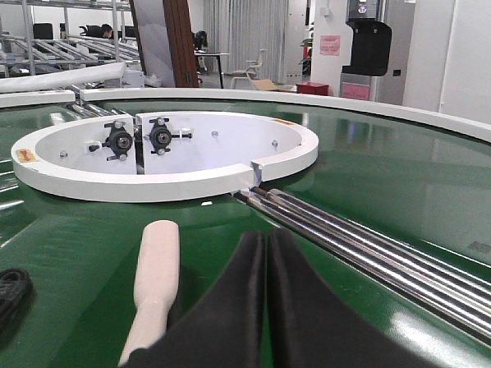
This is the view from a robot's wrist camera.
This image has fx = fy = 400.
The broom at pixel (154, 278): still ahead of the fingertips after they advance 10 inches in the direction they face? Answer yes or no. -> no
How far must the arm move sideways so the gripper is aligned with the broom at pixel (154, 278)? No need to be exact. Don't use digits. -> four inches to the left
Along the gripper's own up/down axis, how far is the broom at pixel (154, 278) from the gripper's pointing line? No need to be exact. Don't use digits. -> six inches down
